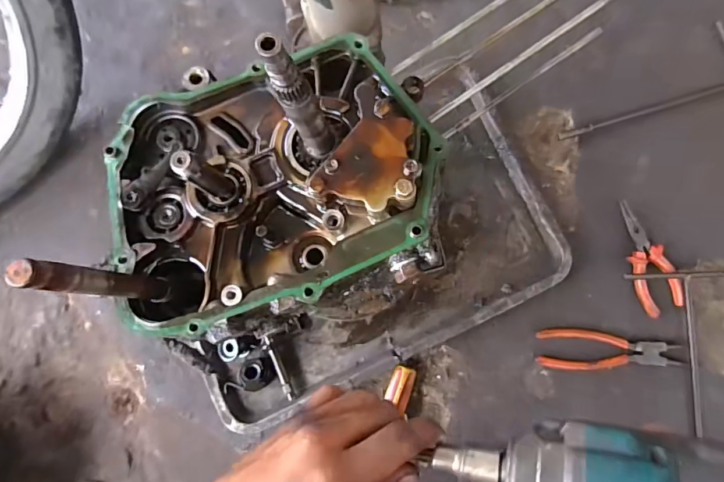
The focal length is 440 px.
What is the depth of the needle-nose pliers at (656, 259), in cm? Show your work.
Opposite edges: (629, 205), (673, 305)
Real size across the view ≈ 15.0 cm
Size in the image = √((673 − 629)² + (305 − 205)²) = 109 px
Distance from the camera = focal length × real size ÷ size in the image = 440 × 15.0 ÷ 109 = 60.6 cm
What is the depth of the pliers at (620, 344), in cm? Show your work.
Opposite edges: (535, 359), (683, 359)
Real size across the view ≈ 19.7 cm
Size in the image = 683 − 535 = 148 px
Distance from the camera = focal length × real size ÷ size in the image = 440 × 19.7 ÷ 148 = 58.6 cm
